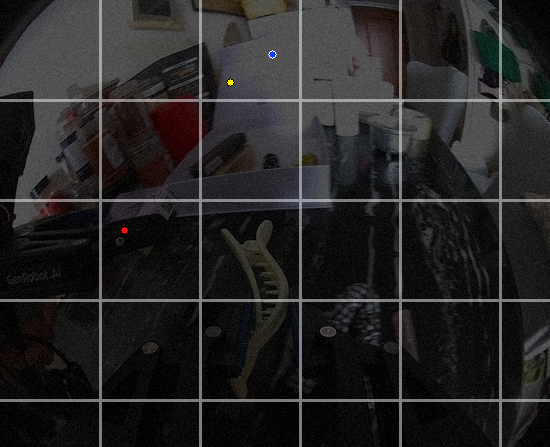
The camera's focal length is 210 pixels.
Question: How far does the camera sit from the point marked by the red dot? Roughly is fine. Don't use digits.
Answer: nine centimetres

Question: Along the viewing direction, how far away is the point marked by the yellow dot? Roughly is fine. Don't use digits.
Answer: forty-one centimetres

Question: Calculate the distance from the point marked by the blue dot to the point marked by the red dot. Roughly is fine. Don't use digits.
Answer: fifty-five centimetres

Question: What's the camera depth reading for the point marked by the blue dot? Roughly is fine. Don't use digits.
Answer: thirty-nine centimetres

